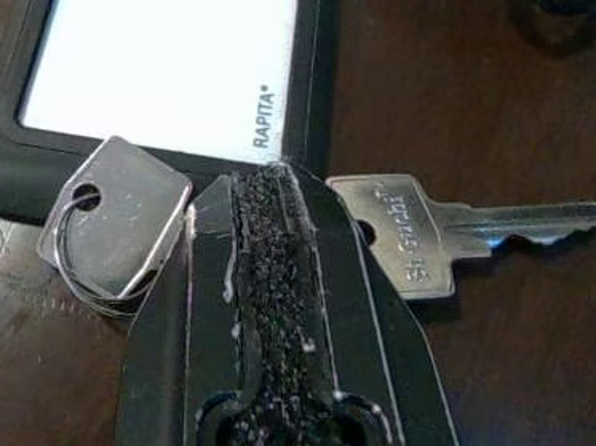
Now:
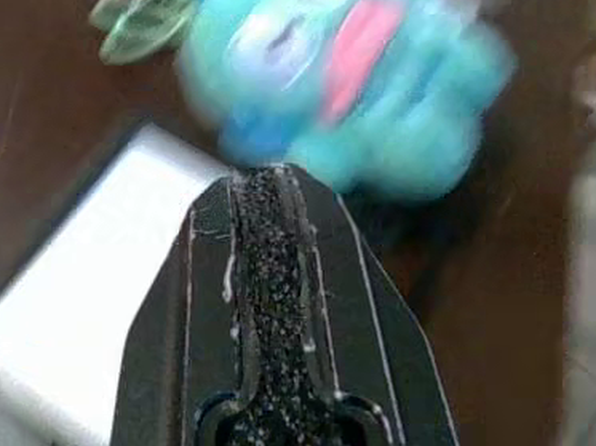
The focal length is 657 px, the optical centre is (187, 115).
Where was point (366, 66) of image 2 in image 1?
out of view
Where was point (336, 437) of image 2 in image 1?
on the gripper
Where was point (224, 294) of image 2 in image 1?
on the gripper
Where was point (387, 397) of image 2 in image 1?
on the gripper
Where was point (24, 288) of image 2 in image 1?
out of view
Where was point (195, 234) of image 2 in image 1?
on the gripper
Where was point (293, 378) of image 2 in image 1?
on the gripper
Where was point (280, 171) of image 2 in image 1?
on the gripper
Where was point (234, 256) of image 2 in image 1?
on the gripper
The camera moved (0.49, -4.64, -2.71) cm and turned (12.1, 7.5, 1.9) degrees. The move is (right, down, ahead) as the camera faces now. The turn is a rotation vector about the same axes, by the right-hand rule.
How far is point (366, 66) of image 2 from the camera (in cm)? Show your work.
Match in image 1: out of view, so can't triangulate
Depth by eye: about 18.3 cm
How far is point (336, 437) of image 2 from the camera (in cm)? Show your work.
Match in image 1: it moves with the camera, so can't triangulate
Depth by eye: about 6.2 cm
